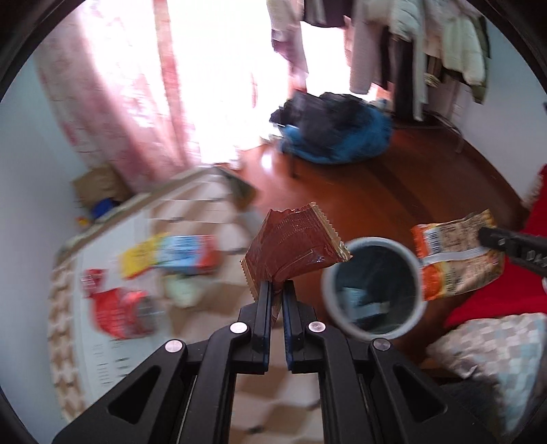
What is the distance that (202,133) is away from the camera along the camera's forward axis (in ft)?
2.872

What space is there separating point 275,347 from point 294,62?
1041mm

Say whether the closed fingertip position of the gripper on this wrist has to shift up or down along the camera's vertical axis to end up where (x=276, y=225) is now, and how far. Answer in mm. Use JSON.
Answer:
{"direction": "up", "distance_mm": 38}

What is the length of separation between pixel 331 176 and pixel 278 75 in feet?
1.942

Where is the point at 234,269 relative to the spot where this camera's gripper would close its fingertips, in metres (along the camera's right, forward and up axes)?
(-0.058, 0.158, -0.020)

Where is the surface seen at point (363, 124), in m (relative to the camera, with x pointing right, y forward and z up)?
(0.422, 0.845, 0.511)

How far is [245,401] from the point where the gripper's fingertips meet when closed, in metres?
0.180

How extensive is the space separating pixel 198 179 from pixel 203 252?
0.208 m

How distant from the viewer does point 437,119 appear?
1167 millimetres

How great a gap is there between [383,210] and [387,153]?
466 millimetres

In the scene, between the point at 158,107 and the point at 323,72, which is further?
the point at 323,72

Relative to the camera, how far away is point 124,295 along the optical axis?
0.733ft

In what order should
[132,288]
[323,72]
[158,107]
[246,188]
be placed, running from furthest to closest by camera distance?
[323,72]
[158,107]
[246,188]
[132,288]

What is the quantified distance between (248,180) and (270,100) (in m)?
0.453

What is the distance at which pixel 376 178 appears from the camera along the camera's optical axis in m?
0.946

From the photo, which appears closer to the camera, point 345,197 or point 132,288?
point 132,288

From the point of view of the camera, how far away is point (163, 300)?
0.884ft

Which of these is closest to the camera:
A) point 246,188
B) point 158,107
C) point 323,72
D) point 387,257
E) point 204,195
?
point 204,195

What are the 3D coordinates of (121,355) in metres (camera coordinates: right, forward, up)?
(-0.243, 0.218, -0.197)

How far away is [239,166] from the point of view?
1.095m

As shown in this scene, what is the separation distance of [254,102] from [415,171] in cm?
94.9

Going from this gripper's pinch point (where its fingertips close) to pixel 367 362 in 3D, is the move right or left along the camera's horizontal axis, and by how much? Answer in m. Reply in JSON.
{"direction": "right", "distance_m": 0.034}

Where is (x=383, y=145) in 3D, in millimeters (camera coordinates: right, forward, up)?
(567, 929, 447)

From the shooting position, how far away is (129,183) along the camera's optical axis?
2.625 ft

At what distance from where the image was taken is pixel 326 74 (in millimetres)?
942

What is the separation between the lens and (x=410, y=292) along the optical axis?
1.412ft
